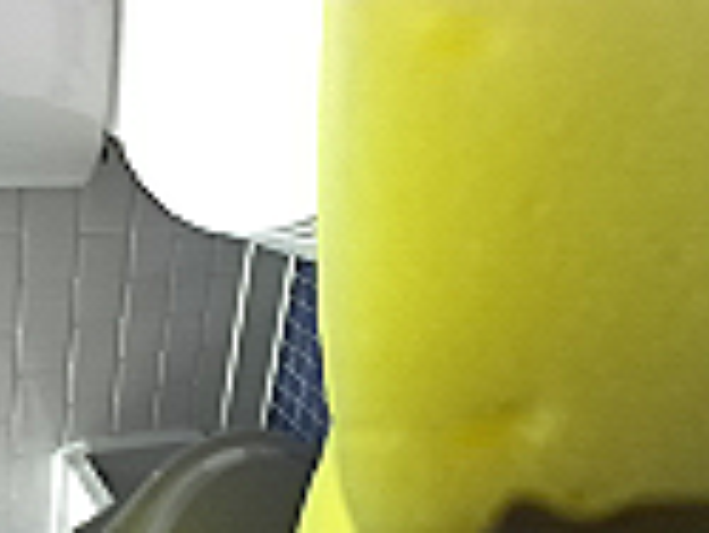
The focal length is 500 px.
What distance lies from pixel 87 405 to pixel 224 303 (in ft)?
0.957

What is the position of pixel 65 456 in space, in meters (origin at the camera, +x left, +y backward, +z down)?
(0.494, -0.852, 0.325)

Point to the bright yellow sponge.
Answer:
[587, 257]

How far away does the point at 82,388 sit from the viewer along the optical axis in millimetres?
862

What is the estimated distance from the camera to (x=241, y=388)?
106.7 cm

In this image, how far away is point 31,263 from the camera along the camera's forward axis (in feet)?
2.496

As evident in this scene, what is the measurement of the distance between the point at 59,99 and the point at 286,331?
61.9cm

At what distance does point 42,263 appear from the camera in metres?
0.769

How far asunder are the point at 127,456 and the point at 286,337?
36.9cm

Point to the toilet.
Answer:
(218, 93)

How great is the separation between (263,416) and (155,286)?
418 millimetres

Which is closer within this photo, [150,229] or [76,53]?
[76,53]

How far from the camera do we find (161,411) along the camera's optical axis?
0.969 metres

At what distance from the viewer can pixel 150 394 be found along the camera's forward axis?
3.091ft

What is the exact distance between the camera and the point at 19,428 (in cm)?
82.0

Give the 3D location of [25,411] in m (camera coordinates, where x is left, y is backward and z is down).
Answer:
(0.538, -0.817, 0.237)

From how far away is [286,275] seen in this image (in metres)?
1.050
